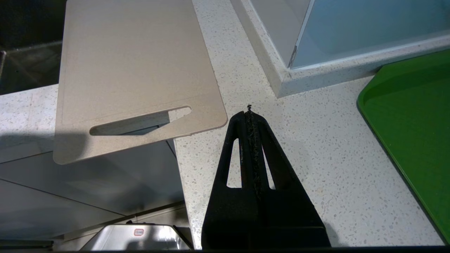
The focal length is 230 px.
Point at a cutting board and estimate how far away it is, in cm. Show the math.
Location: (136, 74)
Edge pixels: (59, 83), (206, 49)
Apparent span = sqrt((206 - 59)^2 + (83 - 49)^2) = 151 px
Physical span ≈ 25.0 cm
Distance = focal length * physical span / apparent span = 230 * 25.0 / 151 = 38.1 cm
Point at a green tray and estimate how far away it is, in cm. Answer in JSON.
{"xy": [403, 98], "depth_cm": 34.7}
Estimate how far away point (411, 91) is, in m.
0.353
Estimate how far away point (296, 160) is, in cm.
30.4
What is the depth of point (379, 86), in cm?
34.0
